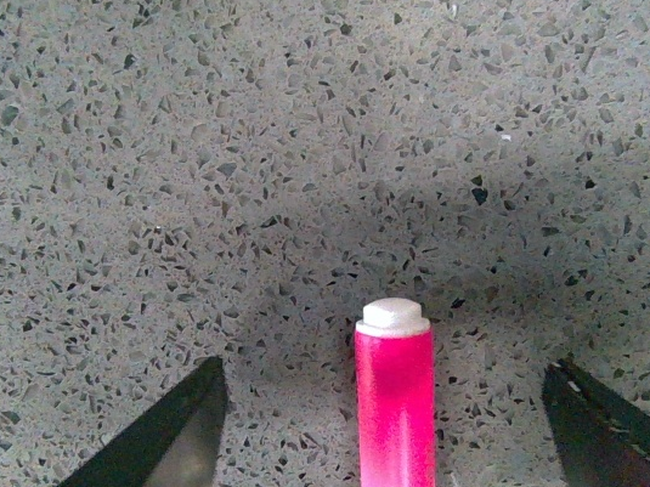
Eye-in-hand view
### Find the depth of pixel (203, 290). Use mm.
107 millimetres

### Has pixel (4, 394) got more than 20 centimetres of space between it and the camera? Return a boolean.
False

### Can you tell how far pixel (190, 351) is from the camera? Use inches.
4.2 inches

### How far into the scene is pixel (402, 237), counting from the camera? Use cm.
10.1 centimetres

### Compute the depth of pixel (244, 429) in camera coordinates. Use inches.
4.2 inches

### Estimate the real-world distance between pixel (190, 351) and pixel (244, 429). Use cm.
2.1 centimetres

